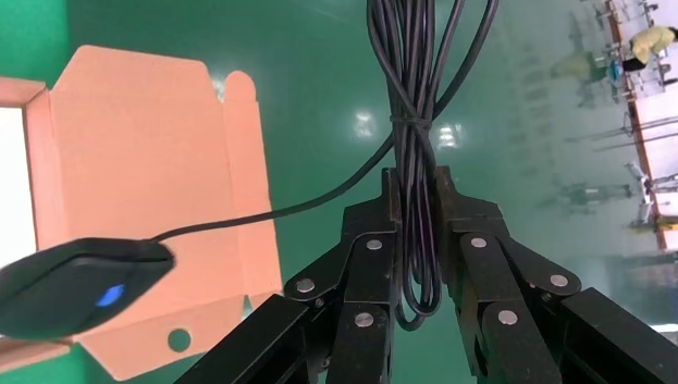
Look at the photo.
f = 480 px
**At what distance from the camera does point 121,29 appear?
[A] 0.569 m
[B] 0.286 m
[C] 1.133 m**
[A]

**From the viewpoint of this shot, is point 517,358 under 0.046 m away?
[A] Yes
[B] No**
[B]

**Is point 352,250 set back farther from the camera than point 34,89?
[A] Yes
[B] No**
[B]

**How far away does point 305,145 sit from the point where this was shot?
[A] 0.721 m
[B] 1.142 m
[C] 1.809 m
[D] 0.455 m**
[A]

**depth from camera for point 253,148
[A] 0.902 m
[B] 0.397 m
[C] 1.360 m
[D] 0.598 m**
[D]

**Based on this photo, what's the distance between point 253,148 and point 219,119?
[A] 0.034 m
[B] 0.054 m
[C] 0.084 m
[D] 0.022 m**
[B]

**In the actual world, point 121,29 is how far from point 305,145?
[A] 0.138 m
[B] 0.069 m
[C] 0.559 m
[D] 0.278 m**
[D]

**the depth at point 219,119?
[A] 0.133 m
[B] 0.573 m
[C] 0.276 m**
[B]

